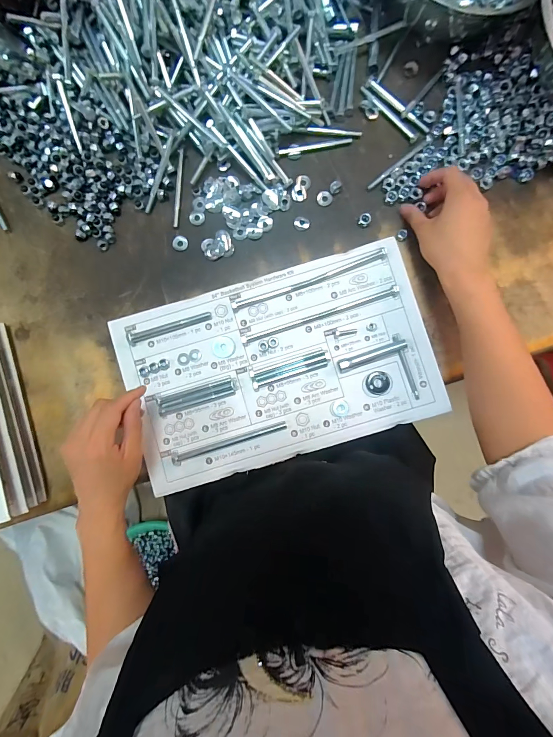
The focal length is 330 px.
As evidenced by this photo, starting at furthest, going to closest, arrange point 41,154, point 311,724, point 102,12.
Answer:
point 41,154 → point 102,12 → point 311,724

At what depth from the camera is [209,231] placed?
44.9 centimetres

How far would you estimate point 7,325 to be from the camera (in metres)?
0.447

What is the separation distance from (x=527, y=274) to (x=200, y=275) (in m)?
0.433

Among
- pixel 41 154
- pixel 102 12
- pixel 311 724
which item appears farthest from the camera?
pixel 41 154

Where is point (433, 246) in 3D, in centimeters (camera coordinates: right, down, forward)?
(18.6, -14.5, 39.5)

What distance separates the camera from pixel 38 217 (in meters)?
0.457

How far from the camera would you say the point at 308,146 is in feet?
1.484

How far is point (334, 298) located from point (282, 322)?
7.6 centimetres

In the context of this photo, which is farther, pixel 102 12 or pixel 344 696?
pixel 102 12

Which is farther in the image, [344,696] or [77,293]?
[77,293]

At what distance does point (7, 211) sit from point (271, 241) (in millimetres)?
365

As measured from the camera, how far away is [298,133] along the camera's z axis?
0.455 meters

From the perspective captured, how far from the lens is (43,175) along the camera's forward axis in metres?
0.448

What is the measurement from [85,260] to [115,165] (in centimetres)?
13.4

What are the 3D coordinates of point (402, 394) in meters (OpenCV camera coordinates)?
(0.163, 0.033, 0.430)

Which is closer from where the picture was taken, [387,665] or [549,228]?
[387,665]

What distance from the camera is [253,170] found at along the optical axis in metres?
0.436

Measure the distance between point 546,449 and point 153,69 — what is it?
2.014 feet

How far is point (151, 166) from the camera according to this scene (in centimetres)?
44.6

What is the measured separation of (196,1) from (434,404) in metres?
0.571

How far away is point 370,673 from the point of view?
0.170 metres

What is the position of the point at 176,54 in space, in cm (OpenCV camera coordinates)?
(-12.8, -40.4, 42.9)
